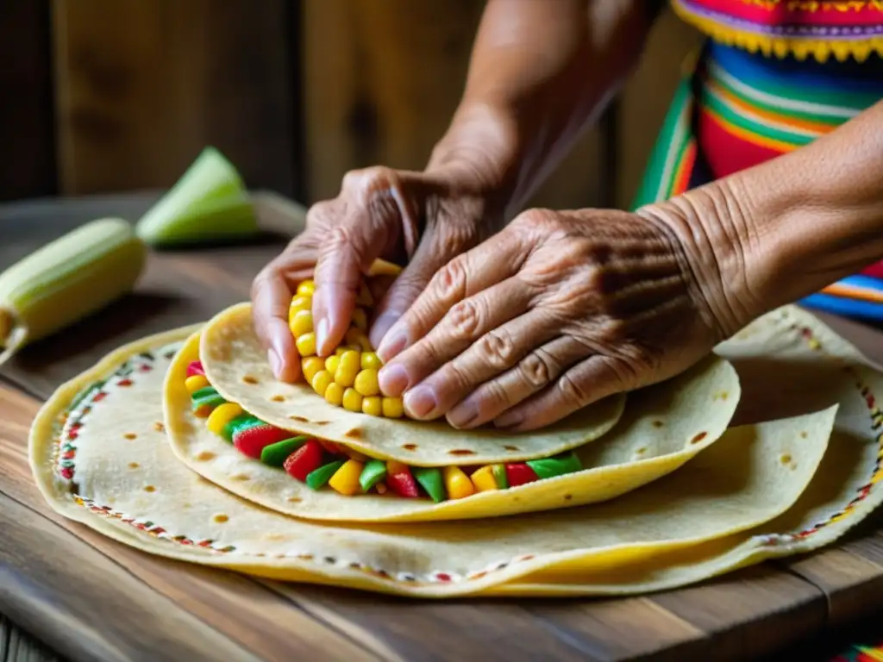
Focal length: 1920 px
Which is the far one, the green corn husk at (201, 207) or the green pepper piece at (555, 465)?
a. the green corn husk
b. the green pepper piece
a.
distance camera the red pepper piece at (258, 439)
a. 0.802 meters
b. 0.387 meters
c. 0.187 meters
a.
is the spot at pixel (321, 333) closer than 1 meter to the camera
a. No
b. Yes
b.
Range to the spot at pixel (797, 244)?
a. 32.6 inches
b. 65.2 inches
a.
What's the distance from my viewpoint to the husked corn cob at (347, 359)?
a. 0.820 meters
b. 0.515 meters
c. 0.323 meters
a.
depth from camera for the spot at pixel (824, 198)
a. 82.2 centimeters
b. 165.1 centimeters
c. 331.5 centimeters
a.
